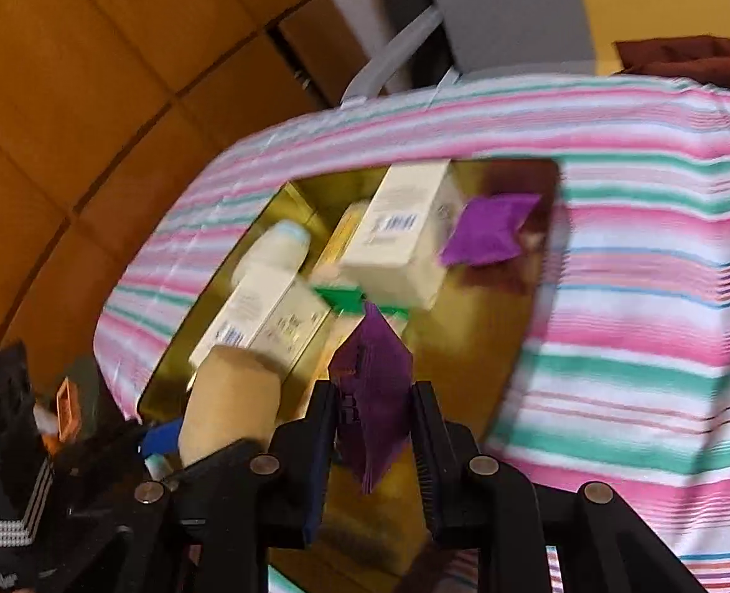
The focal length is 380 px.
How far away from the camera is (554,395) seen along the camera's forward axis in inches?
6.93

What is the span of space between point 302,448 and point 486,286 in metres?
0.184

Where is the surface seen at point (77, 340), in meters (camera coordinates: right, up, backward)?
(-0.627, -0.097, -0.658)

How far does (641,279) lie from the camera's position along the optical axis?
0.594 feet

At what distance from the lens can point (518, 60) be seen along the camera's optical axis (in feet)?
2.398

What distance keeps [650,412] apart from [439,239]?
165 mm

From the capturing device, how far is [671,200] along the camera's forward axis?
19.3cm

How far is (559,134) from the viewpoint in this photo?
0.279 meters

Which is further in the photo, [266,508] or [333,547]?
[333,547]

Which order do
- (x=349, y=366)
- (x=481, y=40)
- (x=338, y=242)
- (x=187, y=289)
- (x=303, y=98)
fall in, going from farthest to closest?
(x=303, y=98) > (x=481, y=40) > (x=187, y=289) > (x=338, y=242) > (x=349, y=366)

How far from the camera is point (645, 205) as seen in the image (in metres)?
0.203

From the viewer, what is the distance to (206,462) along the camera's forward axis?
0.155m

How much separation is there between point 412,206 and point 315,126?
389mm

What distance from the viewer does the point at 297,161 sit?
1.637 ft

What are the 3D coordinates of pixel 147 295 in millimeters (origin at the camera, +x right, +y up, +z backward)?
(-328, 0, -513)

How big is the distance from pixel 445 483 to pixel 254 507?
4.0 centimetres

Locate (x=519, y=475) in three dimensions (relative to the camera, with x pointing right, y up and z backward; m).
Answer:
(0.033, -0.038, -0.071)

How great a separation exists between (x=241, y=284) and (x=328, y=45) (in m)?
1.169

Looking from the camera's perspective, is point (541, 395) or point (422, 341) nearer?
point (541, 395)

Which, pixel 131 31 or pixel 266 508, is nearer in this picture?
pixel 266 508

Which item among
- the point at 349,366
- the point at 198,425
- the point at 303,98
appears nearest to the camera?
the point at 349,366

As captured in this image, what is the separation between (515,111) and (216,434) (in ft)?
1.214

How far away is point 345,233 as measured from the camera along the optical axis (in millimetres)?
307
